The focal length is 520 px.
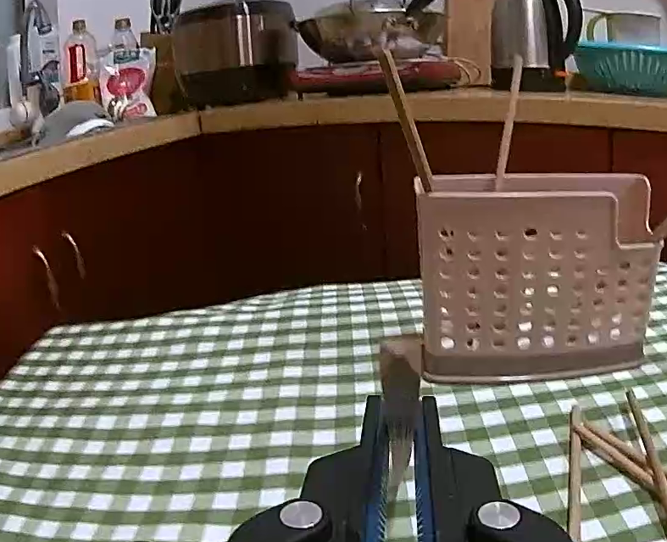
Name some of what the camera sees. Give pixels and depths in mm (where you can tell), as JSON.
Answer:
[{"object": "chopstick", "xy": [400, 387]}, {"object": "kitchen counter", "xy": [318, 111], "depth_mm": 849}, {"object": "pink perforated utensil holder", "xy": [534, 276], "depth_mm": 343}, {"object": "tablecloth", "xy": [148, 416], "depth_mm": 374}]

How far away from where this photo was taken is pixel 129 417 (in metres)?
0.375

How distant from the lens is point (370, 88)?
913 mm

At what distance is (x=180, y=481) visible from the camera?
30.8cm

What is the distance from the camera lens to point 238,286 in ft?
3.473

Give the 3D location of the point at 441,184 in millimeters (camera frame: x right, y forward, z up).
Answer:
(80, 384, 65)

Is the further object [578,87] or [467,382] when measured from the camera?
[578,87]

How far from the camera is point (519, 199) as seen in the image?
32.3 cm

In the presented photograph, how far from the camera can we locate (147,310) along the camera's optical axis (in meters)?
0.858

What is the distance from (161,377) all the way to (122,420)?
67 millimetres

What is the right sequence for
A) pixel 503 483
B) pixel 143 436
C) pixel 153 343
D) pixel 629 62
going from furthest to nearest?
pixel 629 62 > pixel 153 343 > pixel 143 436 > pixel 503 483

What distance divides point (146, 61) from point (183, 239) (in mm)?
505

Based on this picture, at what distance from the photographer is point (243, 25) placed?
100.6 centimetres

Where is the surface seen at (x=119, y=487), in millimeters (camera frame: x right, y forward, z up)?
(-145, 304, -139)

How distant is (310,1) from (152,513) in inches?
54.82

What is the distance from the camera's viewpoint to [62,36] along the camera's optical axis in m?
1.201

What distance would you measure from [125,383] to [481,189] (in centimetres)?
34.1

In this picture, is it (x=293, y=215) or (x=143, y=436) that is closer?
(x=143, y=436)
